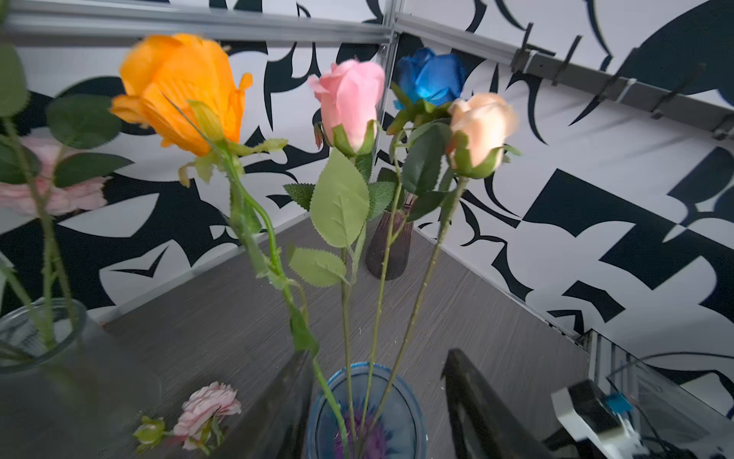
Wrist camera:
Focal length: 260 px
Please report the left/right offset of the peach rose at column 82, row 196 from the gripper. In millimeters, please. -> 271 millimeters left
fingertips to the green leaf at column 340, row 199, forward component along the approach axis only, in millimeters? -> about 111 millimeters
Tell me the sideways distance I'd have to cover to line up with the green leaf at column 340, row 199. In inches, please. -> 0.9 inches left
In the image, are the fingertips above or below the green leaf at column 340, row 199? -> below
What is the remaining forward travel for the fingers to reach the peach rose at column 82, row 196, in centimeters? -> about 16.4 centimeters
